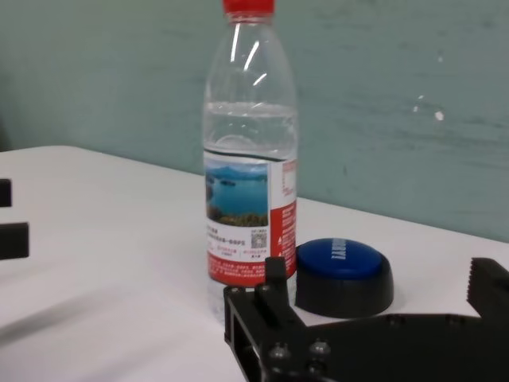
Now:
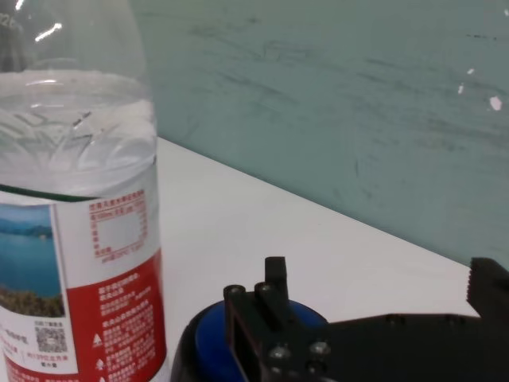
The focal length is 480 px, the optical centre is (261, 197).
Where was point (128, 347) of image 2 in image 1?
[289, 248]
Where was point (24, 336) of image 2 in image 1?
[243, 240]
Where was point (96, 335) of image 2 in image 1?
[280, 237]
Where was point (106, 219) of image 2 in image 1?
[287, 172]
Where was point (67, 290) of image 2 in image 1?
[271, 210]
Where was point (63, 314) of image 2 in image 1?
[267, 224]
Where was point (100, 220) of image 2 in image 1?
[285, 172]
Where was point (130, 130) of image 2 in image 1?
[295, 126]
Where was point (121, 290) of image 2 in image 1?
[289, 213]
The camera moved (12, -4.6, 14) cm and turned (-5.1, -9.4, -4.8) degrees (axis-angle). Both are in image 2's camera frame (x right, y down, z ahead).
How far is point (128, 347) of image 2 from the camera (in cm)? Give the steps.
In image 1: (289, 248)
Lens distortion: small
Without the rotation = (289, 248) rotated by (5.1, 9.4, 4.8) degrees = (366, 211)
Parallax in x = 366 - 128 = 238 px
Pixels from centre = 366 - 261 = 105 px
Depth = (focal length × move right - pixels from centre × move ahead) / parallax = (480 × 12 - 105 × 14) / 238 = (5760 - 1470) / 238 = 4290 / 238 = 18.0 cm
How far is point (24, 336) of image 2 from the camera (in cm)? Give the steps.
In image 1: (243, 240)
Lens distortion: small
Without the rotation = (243, 240) rotated by (5.1, 9.4, 4.8) degrees = (320, 199)
Parallax in x = 320 - 24 = 296 px
Pixels from centre = 320 - 261 = 59 px
Depth = (focal length × move right - pixels from centre × move ahead) / parallax = (480 × 12 - 59 × 14) / 296 = (5760 - 826) / 296 = 4934 / 296 = 16.7 cm
